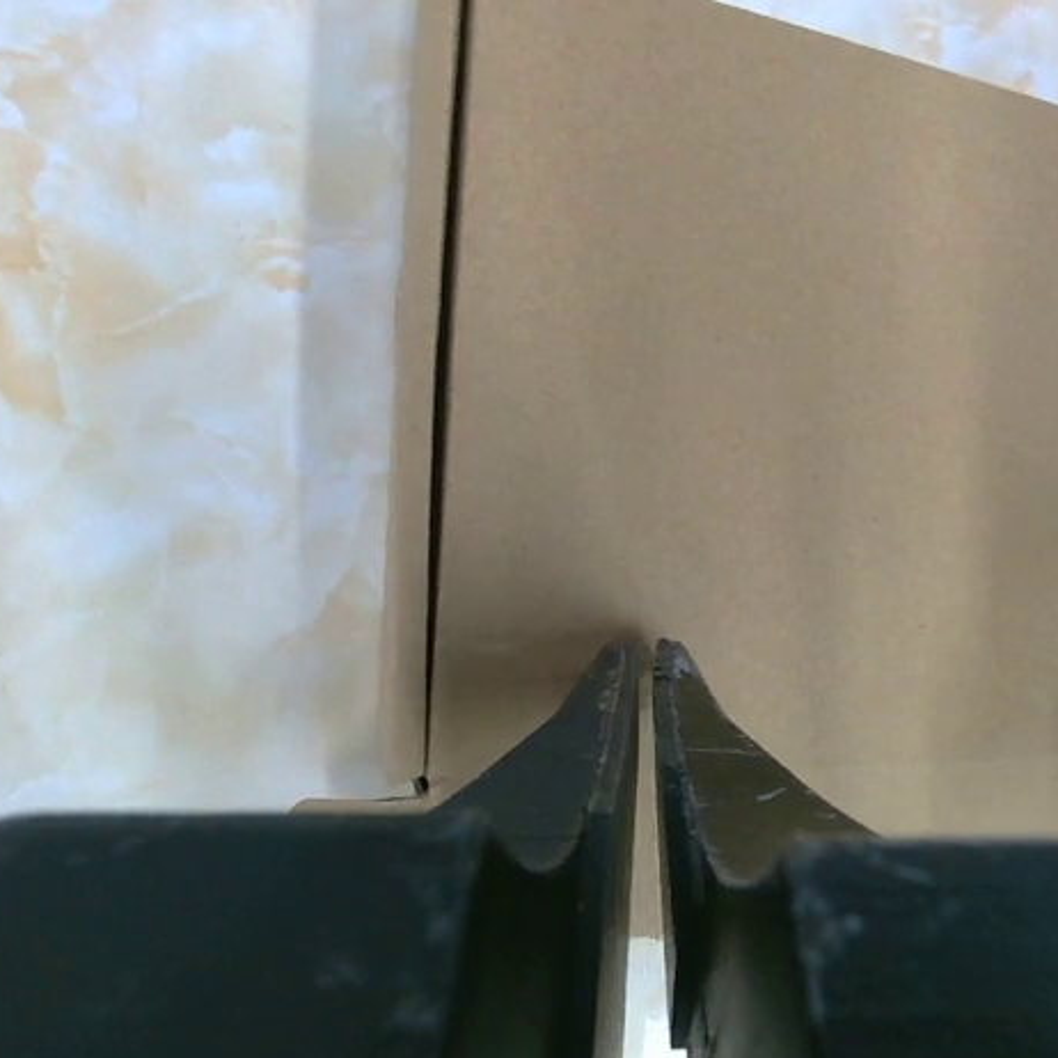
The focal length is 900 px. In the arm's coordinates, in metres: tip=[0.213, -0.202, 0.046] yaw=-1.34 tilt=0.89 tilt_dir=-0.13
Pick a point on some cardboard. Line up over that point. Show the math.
Cardboard: pixel (871, 367)
Going straight down, the gripper lands at: (615, 654)
Gap right in the image: about 0.055 m
Gap up in the image: about 0.053 m
Image right, in the arm's axes = (cos(yaw), sin(yaw)) = (cos(-1.34), sin(-1.34)) = (0.229, -0.973)
Image up, in the arm's axes = (-sin(yaw), cos(yaw)) = (0.973, 0.229)
Move = gap right * image right + gap up * image up = 0.055 * (0.229, -0.973) + 0.053 * (0.973, 0.229) = (0.064, -0.041) m
Goal = tip + move = (0.213, -0.202) + (0.064, -0.041) = (0.277, -0.243) m
Distance to move = sqrt(0.064^2 + (-0.041)^2) = 0.076 m
Lined up already (within 0.02 m)? 0.076 >= 0.02, so no
